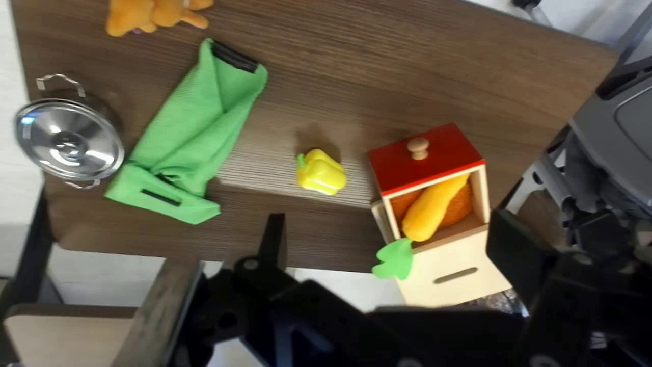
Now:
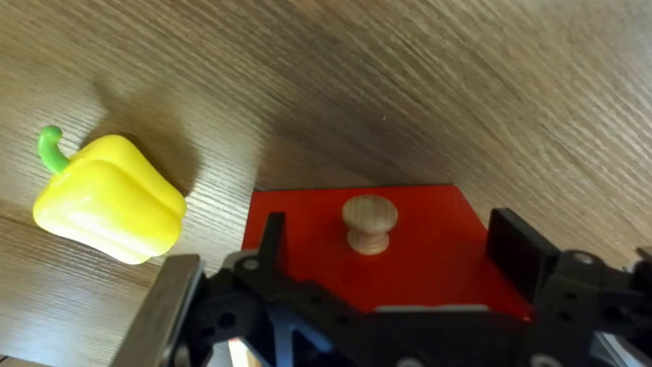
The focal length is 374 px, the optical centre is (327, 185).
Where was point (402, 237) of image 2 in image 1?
[432, 152]
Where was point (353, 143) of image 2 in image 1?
[403, 122]
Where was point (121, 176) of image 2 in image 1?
[324, 162]
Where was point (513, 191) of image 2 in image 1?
[481, 118]
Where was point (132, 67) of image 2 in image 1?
[316, 122]
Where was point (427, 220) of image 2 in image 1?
[442, 143]
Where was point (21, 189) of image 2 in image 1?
[277, 181]
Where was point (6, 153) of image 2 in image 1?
[272, 168]
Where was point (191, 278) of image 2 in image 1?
on the gripper
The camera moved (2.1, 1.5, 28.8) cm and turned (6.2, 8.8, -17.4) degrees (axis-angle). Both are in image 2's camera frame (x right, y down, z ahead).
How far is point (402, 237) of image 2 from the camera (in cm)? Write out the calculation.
In image 1: (432, 152)
Lens distortion: small
With the camera's turn undone = (432, 152) rotated by (-6.2, -8.8, 17.4) degrees = (372, 216)
Shift in x = 372 − 402 = -30 px
Pixels from centre = 372 − 327 = 45 px
Depth = (focal length × move right − pixels from centre × move ahead) ÷ shift = (374 × 2.1 − 45 × 28.8) ÷ (-30) = (785.4 − 1296) ÷ (-30) = -510.6 ÷ (-30) = 17.0 cm
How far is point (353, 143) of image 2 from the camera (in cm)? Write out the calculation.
In image 1: (403, 122)
Lens distortion: small
With the camera's turn undone = (403, 122) rotated by (-6.2, -8.8, 17.4) degrees = (354, 180)
Shift in y = 180 − 143 = 37 px
Pixels from centre = 180 − 185 = -5 px
Depth = (focal length × move down − pixels from centre × move ahead) ÷ shift = (374 × 1.5 − (-5) × 28.8) ÷ 37 = (561 − (-144)) ÷ 37 = 705 ÷ 37 = 19.1 cm
